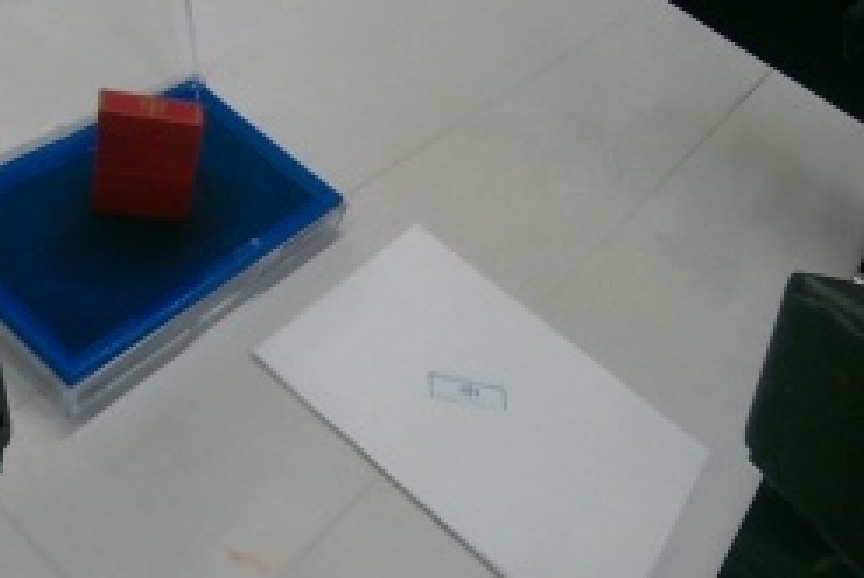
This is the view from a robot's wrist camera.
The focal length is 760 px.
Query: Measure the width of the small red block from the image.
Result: 3.2 centimetres
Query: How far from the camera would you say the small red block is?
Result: 24.3 centimetres
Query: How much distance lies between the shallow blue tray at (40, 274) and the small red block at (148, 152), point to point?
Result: 5.2 centimetres
